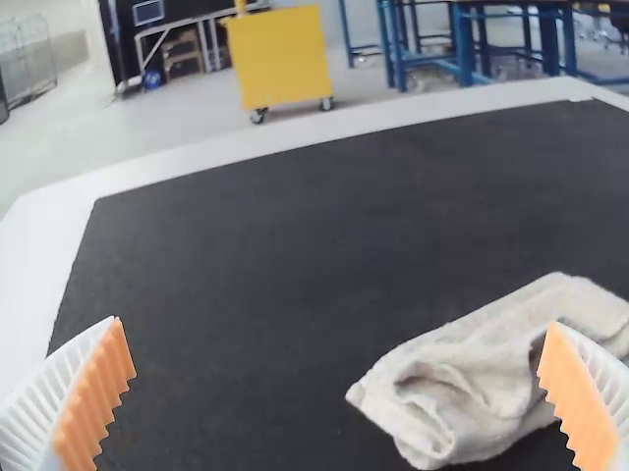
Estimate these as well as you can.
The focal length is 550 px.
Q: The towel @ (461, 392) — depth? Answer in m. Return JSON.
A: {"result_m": 0.33}
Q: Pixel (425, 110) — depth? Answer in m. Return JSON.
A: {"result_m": 1.00}
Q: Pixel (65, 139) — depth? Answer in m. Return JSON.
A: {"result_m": 4.81}
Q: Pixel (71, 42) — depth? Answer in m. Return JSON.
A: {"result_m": 6.61}
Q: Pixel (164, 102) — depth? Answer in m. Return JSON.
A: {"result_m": 5.23}
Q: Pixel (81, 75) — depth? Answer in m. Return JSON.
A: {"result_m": 6.86}
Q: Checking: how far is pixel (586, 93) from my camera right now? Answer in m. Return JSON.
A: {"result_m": 1.03}
